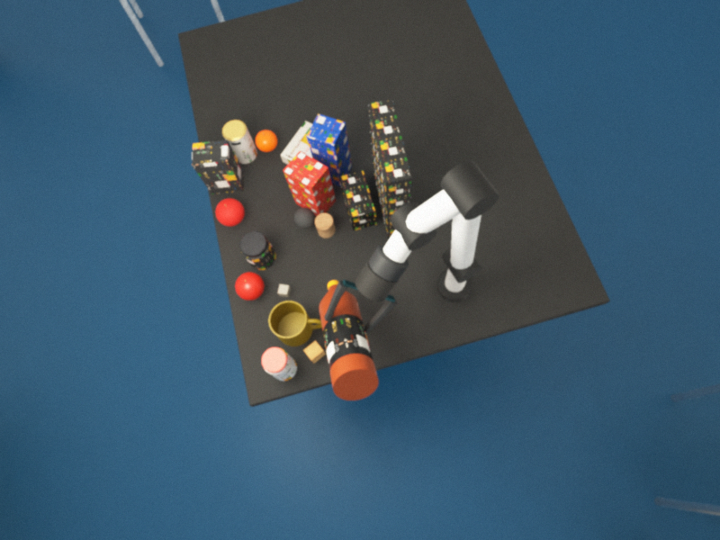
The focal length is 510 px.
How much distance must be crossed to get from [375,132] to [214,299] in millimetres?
1332

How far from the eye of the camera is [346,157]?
136.8 centimetres

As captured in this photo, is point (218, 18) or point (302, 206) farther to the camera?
point (218, 18)

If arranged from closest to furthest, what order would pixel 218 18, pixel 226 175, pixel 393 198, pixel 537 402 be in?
pixel 393 198 → pixel 226 175 → pixel 537 402 → pixel 218 18

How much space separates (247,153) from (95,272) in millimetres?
1264

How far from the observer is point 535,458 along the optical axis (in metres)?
1.898

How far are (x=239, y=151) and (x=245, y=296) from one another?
0.416 metres

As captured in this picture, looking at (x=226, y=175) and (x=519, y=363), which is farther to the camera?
(x=519, y=363)

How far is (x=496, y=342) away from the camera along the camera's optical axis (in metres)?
2.058

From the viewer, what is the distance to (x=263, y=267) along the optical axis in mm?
1334

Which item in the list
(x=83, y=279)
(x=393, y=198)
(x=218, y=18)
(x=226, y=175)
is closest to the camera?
(x=393, y=198)

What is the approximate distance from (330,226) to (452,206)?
556 millimetres

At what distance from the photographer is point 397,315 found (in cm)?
128.6

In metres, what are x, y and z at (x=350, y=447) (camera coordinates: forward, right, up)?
(1.955, -0.036, -0.679)

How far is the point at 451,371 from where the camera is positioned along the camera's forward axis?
6.660 feet

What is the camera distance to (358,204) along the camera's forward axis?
4.308 ft

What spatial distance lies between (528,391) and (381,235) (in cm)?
102.7

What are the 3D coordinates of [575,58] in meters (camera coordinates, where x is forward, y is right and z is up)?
(2.518, 1.059, 1.042)

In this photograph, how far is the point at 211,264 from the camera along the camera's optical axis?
7.422 ft

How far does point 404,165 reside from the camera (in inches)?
43.11

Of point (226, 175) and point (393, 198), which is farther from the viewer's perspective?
point (226, 175)

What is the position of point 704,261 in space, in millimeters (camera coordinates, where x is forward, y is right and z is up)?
(2116, 1422, 35)

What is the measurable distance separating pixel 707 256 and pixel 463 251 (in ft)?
5.492
